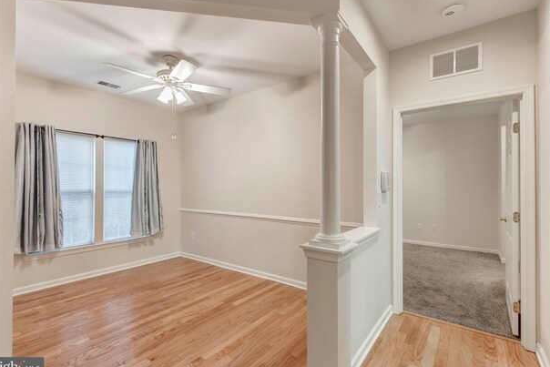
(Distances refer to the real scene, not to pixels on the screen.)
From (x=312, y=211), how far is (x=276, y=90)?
5.61ft

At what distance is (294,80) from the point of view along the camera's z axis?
3423 millimetres

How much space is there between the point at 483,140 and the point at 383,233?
4141mm

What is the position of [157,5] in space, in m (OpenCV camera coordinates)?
(-0.66, -1.00, 1.47)

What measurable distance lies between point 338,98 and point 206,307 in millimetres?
2461

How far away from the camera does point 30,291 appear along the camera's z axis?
321 cm

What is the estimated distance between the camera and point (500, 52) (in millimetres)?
2202

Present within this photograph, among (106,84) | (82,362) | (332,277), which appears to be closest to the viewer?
(332,277)

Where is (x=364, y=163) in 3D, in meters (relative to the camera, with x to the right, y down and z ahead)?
(0.80, -0.18, 2.36)

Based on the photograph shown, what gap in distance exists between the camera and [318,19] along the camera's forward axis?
1.65m

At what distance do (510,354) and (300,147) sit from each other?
8.74 feet

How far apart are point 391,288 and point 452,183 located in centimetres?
383

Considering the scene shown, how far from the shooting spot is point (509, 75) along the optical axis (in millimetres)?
2157

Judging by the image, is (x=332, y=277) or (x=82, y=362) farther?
(x=82, y=362)

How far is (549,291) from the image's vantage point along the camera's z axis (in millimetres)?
1789

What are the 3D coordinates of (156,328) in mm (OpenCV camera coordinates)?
(-1091, 1330, 2406)

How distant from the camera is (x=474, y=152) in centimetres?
517

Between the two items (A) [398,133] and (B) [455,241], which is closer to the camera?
(A) [398,133]

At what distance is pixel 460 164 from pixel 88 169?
21.7ft

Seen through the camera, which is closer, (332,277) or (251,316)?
(332,277)

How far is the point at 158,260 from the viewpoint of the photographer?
177 inches

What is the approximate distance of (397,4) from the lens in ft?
6.69

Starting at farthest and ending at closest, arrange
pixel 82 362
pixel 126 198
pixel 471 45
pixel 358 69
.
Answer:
1. pixel 126 198
2. pixel 358 69
3. pixel 471 45
4. pixel 82 362
